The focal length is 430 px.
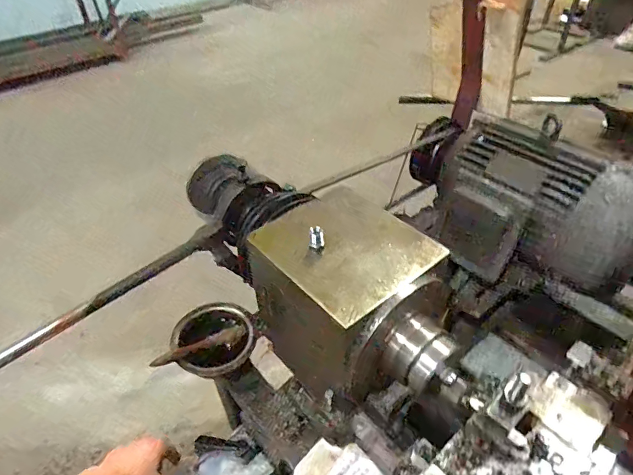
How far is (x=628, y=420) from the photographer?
0.575m

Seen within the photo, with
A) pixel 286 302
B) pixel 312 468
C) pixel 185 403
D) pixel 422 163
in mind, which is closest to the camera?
pixel 312 468

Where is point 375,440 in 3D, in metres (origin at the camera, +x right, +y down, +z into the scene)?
(0.067, 0.230, 0.488)

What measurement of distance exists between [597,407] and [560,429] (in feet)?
0.178

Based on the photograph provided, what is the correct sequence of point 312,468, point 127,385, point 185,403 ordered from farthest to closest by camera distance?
point 185,403 > point 127,385 > point 312,468

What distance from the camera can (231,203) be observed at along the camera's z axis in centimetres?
63.4

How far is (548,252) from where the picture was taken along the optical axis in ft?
2.065

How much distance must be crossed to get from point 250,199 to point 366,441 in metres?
0.364

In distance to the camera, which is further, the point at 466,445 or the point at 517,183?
the point at 517,183

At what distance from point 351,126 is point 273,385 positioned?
0.678 meters

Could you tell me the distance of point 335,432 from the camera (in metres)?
0.506

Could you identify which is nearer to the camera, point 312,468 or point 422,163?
point 312,468

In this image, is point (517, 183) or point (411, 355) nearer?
point (411, 355)

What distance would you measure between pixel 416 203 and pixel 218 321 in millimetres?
404

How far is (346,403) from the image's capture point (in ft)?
1.698

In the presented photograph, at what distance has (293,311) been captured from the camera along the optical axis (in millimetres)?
669

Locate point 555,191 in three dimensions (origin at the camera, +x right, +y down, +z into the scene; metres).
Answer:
(0.336, -0.065, 0.607)

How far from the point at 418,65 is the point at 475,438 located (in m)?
0.812

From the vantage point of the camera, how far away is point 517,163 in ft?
2.088

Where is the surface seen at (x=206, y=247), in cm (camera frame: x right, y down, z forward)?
(-15.9, 1.5, 62.7)

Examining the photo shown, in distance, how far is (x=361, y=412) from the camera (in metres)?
0.509

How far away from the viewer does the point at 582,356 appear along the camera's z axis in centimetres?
49.7

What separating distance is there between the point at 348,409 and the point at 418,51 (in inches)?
30.65
